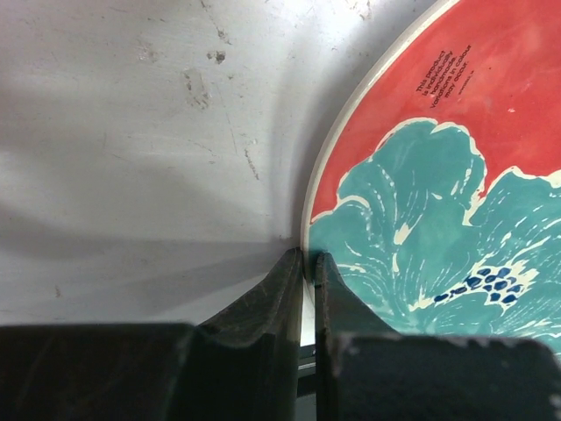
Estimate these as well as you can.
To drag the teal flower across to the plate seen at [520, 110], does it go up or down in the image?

up

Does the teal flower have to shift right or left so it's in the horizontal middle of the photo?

left

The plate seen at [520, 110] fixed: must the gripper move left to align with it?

no

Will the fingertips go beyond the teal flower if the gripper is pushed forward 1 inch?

yes

